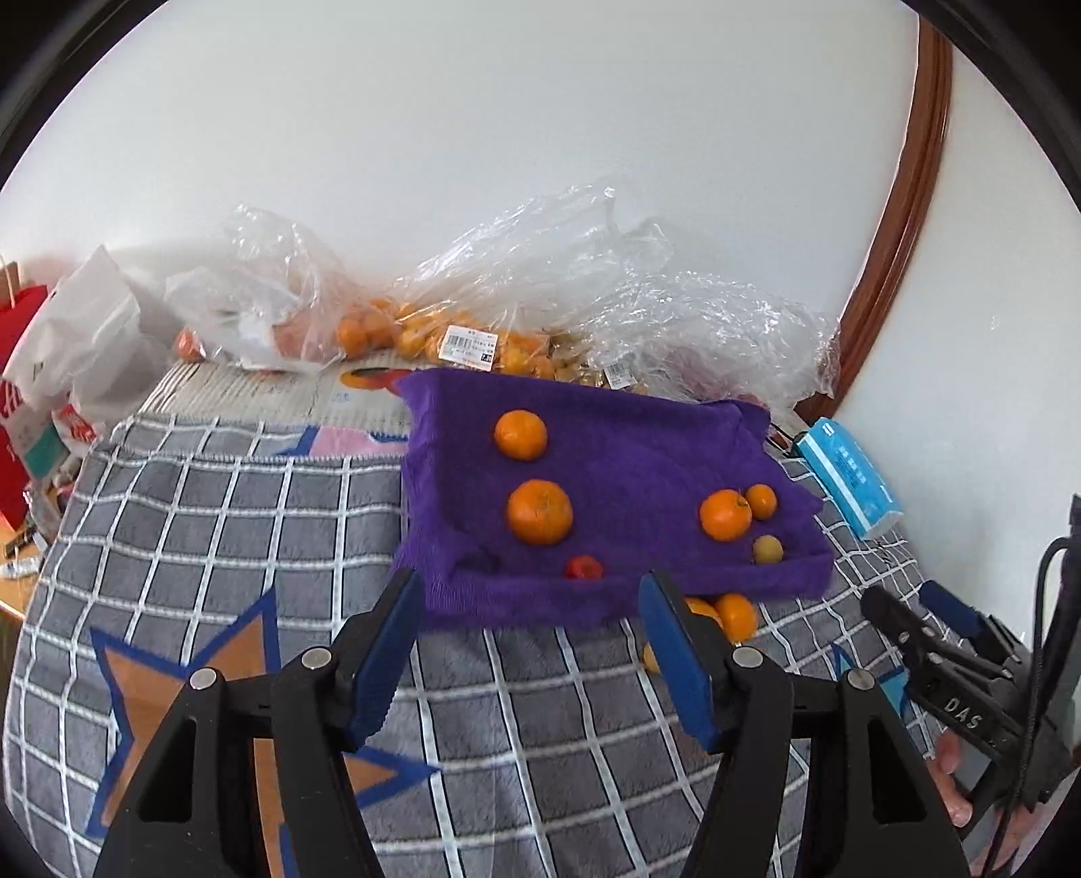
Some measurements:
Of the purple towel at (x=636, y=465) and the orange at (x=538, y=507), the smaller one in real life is the orange.
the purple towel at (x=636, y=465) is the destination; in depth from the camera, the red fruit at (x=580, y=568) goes farther
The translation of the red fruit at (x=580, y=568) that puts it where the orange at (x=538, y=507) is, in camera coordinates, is 24 millimeters to the left, 35 millimeters up and 13 millimeters forward.
